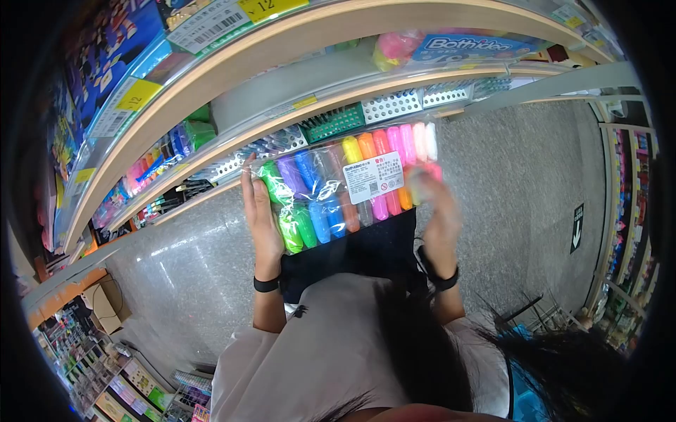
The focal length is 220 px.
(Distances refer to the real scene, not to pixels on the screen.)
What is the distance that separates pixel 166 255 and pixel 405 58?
3.753 ft

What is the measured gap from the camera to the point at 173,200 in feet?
1.83

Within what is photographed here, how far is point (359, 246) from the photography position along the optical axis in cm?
39.4

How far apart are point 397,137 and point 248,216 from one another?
0.775 ft

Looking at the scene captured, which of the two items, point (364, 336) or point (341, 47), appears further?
point (341, 47)

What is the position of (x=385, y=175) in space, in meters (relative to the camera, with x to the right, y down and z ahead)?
(0.068, -0.045, 0.287)

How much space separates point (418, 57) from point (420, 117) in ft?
0.97

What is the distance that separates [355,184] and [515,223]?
2.727 ft

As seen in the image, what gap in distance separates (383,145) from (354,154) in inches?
1.74

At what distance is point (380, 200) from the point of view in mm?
309

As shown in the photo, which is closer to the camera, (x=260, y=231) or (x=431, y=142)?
(x=260, y=231)

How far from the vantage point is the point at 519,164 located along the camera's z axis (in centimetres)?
61.2

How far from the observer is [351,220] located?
11.78 inches

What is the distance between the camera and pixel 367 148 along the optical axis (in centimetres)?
28.3

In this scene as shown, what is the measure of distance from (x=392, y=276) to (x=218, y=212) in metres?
0.65

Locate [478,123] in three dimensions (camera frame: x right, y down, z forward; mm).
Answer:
(502, -300, 598)

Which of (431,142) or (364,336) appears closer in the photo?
(364,336)

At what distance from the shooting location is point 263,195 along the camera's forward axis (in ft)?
0.86

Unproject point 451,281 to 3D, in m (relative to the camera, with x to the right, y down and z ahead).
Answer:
(0.193, 0.123, 0.310)

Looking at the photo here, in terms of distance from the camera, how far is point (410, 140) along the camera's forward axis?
29.5cm

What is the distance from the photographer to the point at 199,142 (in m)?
0.29
